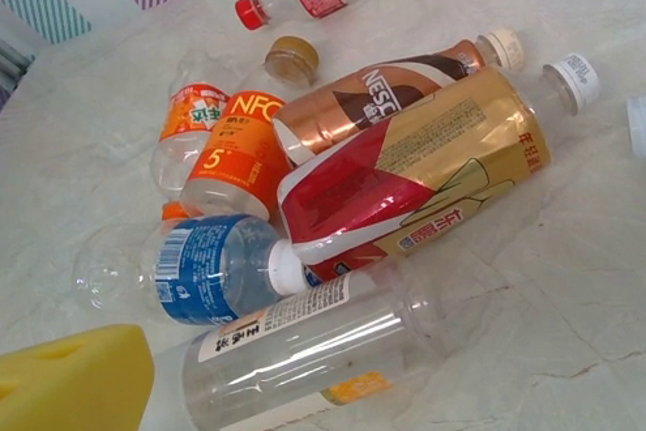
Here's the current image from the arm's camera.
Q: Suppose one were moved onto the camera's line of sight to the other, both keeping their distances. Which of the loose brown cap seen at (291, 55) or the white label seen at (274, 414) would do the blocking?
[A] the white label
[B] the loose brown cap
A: A
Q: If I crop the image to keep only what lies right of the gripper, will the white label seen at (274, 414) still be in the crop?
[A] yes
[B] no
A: B
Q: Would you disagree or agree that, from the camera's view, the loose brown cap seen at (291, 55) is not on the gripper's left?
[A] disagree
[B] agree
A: A
